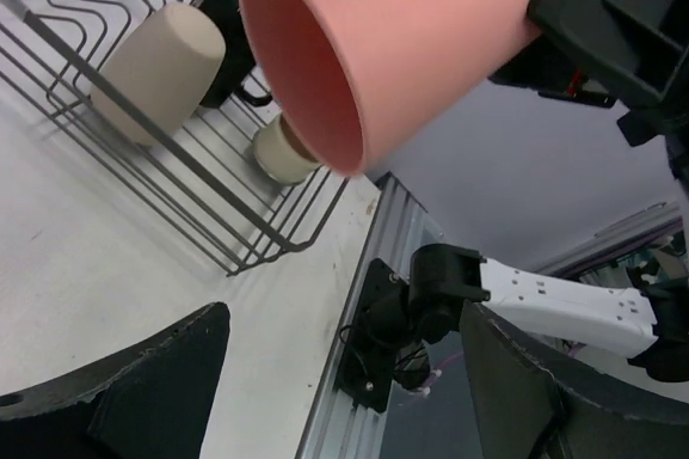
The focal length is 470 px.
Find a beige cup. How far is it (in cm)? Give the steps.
Pixel: (280, 152)
Edge pixels: (261, 128), (302, 180)
Apparent size = sqrt((302 - 261)^2 + (180 - 128)^2) = 66 px
True size: about 7.0 cm
Distance = focal length * true size / apparent size = 470 * 7.0 / 66 = 49.8 cm
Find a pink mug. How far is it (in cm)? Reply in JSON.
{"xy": [367, 50], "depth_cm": 15.6}
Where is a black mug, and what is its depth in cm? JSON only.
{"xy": [219, 2], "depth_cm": 41.4}
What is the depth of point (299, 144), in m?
0.483
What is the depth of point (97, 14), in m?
0.462
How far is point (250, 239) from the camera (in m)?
0.487
